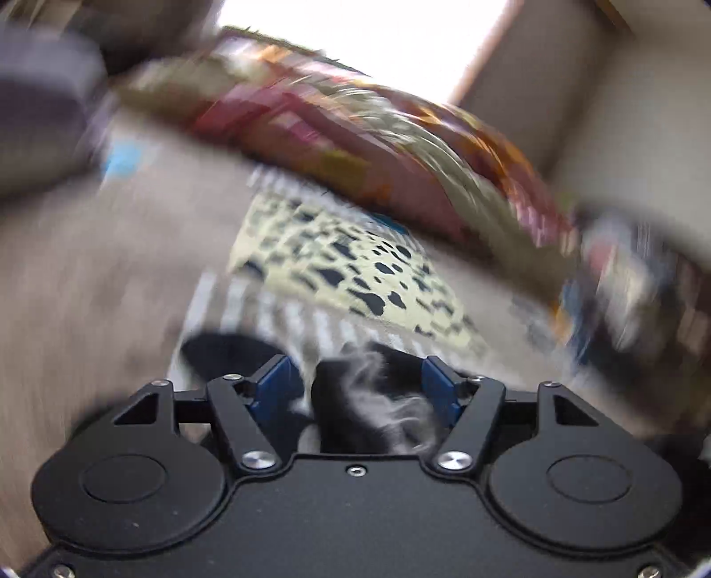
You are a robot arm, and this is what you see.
Q: Give me the range from the camera to the point at column 579, row 117. A rough figure will do. Tell me briefly.
A: Around 159 centimeters.
Q: Is the point at column 509, row 111 out past 300 centimeters from the camera? Answer yes or no.
A: no
Q: I'm trying to tell which is farther from the camera, the point at column 559, row 262 or the point at column 346, row 78. Tell me briefly.
A: Probably the point at column 346, row 78.
Q: I want to know how far the point at column 182, row 75 is from the camera. A rough figure will do. Tell me briefly.
A: That's 57 centimeters.
Q: What's the distance to the point at column 276, row 69 from the camera position? A rough figure will do. Tell me briefly.
A: That's 88 centimeters.
Q: what is distance of the point at column 286, row 159 to the camera
A rough figure will do. Tell me briefly.
A: Estimated at 63 centimeters.
Q: What's the straight distance from the point at column 579, row 117 over to the point at column 346, row 78? A rough figure will do. Tell me briefly.
A: That's roughly 168 centimeters.
